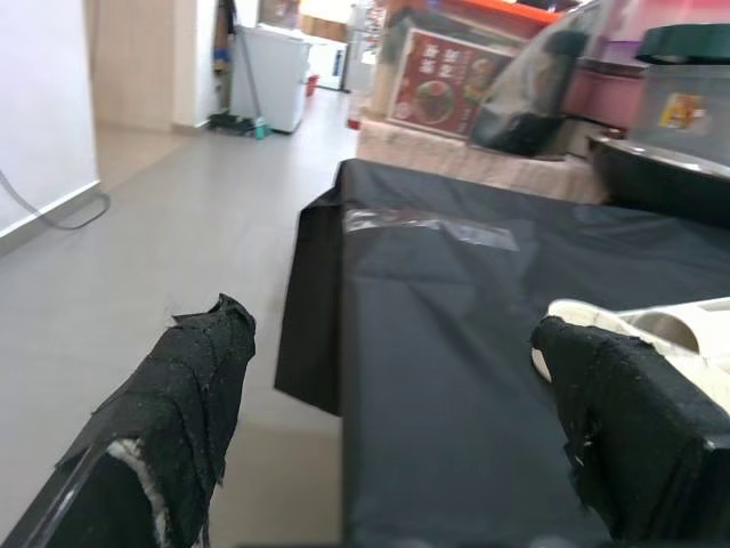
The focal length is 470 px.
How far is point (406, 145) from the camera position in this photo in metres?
1.032

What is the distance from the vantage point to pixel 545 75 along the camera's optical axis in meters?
1.012

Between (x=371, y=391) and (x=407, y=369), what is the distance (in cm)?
2.8

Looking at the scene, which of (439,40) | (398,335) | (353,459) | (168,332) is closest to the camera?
(168,332)

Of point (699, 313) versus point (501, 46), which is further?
point (501, 46)

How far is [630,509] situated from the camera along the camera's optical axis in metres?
0.072

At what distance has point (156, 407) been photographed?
0.064 meters

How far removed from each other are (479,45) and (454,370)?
0.899 meters

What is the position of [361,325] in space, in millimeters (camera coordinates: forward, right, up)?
(288, -6, -33)

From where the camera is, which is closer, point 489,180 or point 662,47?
point 662,47

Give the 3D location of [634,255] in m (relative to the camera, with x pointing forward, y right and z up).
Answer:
(0.532, 0.300, 0.019)

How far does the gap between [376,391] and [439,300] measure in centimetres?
11.1

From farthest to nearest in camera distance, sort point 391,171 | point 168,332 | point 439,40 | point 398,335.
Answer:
1. point 439,40
2. point 391,171
3. point 398,335
4. point 168,332

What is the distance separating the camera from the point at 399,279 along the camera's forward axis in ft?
1.148

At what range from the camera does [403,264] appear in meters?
0.373

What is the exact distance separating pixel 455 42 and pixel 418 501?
3.217ft

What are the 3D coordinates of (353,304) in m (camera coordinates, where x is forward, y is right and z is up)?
(0.309, -0.012, -0.022)

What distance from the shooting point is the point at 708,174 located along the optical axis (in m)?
0.700

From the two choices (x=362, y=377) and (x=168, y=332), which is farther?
(x=362, y=377)

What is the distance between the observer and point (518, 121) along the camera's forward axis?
1.026m

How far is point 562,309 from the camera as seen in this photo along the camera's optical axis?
12.82 inches

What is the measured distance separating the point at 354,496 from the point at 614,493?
129mm

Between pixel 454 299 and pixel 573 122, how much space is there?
3.152ft
